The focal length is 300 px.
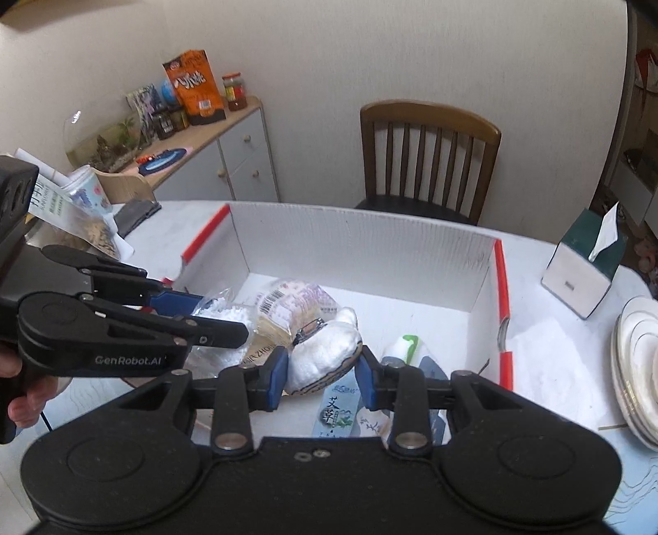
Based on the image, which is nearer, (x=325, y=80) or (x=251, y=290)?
(x=251, y=290)

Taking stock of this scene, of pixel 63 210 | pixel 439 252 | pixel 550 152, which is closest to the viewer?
pixel 439 252

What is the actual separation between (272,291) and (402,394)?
224 millimetres

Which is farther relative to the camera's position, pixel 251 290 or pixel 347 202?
pixel 347 202

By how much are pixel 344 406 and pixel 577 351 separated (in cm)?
28.2

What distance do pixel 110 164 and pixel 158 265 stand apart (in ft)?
1.624

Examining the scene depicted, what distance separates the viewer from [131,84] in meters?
0.712

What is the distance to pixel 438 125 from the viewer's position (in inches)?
32.32

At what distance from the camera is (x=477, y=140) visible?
2.621ft

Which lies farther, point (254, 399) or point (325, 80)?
point (325, 80)

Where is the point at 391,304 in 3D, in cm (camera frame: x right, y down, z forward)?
(7.6, 2.6, 33.4)

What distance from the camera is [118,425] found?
2.01 inches

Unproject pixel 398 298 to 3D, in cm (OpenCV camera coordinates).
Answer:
(8.5, 2.0, 33.5)

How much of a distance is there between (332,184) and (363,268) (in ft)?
2.983

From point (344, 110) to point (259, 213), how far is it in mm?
804

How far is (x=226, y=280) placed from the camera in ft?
1.118

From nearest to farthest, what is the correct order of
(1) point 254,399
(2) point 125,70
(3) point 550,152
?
(1) point 254,399
(2) point 125,70
(3) point 550,152

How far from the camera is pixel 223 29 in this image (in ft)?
2.478

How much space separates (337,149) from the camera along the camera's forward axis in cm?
103.9

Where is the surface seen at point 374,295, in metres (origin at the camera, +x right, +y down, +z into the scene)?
(0.059, 0.016, 0.344)

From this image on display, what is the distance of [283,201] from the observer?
127.3 cm

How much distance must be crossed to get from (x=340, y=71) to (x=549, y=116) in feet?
2.343

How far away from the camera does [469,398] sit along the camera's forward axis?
0.071m
